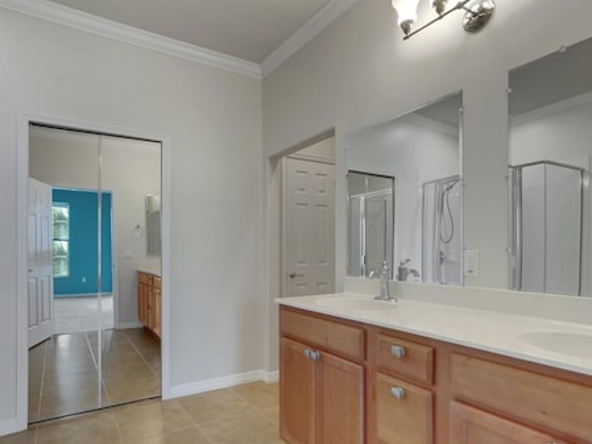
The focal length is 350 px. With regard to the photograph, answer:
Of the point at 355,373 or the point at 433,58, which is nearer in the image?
the point at 355,373

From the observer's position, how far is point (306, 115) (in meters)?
2.72

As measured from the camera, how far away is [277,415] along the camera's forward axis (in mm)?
2418

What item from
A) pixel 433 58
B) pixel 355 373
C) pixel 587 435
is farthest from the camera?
pixel 433 58

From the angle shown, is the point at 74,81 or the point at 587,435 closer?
the point at 587,435

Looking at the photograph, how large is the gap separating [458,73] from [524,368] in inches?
53.1

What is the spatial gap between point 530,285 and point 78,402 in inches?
113

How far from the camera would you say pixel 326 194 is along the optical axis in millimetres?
3611

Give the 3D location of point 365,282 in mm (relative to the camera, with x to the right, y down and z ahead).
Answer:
(417, 378, 2167)

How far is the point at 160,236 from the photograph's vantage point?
106 inches

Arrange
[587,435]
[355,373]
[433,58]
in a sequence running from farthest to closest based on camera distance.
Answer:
[433,58], [355,373], [587,435]

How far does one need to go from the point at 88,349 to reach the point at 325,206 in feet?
8.05

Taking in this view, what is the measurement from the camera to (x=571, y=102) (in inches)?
55.9

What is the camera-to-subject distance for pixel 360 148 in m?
2.26

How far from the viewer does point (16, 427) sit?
202 centimetres

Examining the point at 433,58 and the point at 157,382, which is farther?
the point at 157,382

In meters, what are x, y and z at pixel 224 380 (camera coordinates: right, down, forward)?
(-0.62, 1.37, 2.89)

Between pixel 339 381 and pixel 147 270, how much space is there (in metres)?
1.87

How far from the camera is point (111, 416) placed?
89.9 inches

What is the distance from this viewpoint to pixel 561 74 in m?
1.45

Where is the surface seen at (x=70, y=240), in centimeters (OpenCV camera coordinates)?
(-168, 14, 245)

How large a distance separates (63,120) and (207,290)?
164 cm

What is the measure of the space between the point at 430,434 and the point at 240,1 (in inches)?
103
